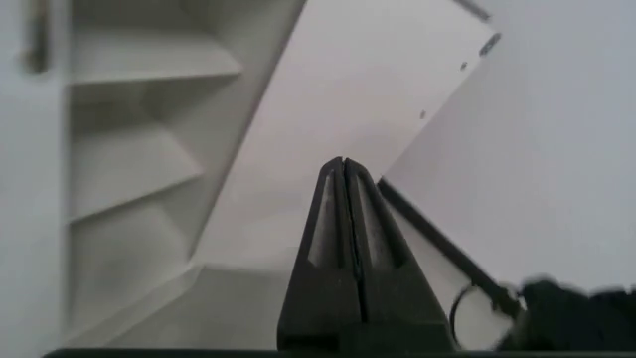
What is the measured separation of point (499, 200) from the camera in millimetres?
903
